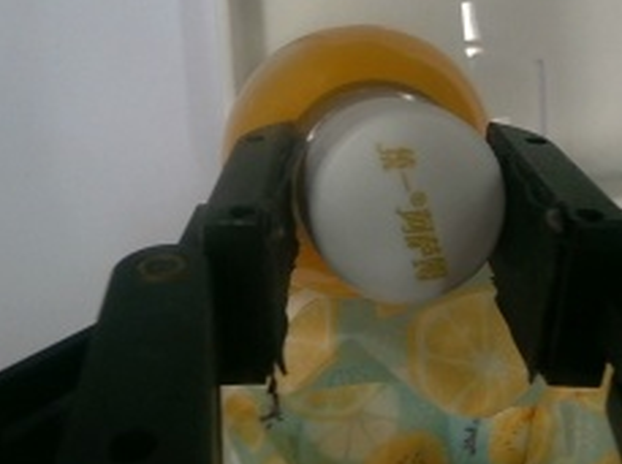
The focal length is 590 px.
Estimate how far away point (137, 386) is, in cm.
5.4
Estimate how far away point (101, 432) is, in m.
0.049
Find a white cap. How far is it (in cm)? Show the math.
Pixel: (400, 166)
Edge pixels: (404, 99), (404, 302)
Size in the image = 302 - 99 = 203 px
Actual size ≈ 3.1 cm
Depth = focal length · actual size / size in the image = 590 · 3.1 / 203 = 9.0 cm
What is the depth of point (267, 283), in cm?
7.7
